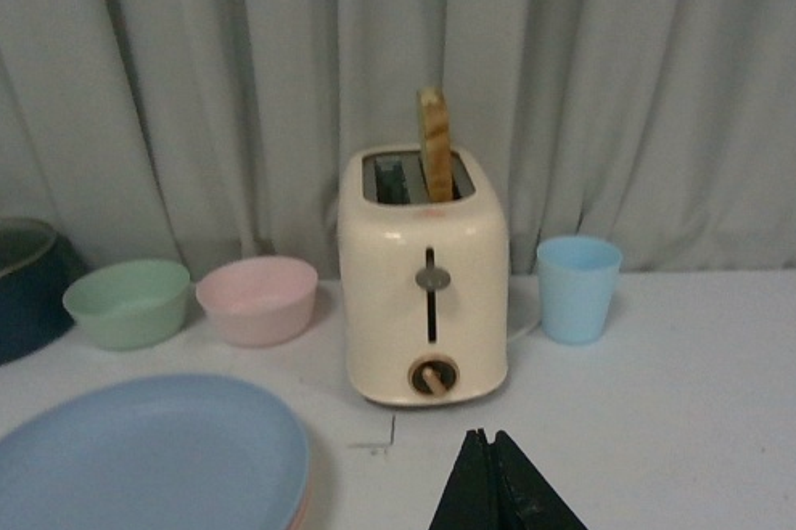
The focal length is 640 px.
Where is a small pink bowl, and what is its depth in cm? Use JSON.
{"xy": [264, 315], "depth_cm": 60.1}
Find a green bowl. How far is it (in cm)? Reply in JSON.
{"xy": [142, 288], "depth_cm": 68.7}
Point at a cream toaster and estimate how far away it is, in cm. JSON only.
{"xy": [425, 264], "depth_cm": 45.8}
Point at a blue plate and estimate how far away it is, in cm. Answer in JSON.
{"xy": [127, 508], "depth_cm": 43.1}
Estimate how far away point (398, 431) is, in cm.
50.7
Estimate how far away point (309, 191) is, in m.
0.660
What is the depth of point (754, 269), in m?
0.724
